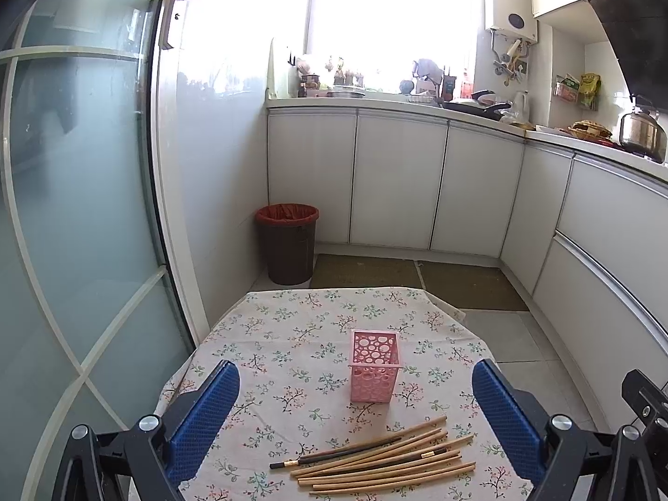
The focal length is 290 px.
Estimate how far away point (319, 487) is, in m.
0.312
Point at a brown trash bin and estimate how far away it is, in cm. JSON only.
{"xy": [286, 227], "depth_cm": 106.3}
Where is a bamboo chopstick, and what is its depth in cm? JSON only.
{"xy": [462, 469], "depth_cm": 33.8}
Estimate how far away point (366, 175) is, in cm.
122.8
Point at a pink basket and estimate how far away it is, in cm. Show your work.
Position in the image: (376, 381)
Endpoints: (349, 365), (400, 367)
Size in pixels = √((400 − 349)² + (367 − 365)²) = 51 px
Actual size ≈ 7.3 cm
Depth = focal length × actual size ÷ size in pixels = 290 × 7.3 ÷ 51 = 41.5 cm
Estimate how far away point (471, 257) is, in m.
1.438
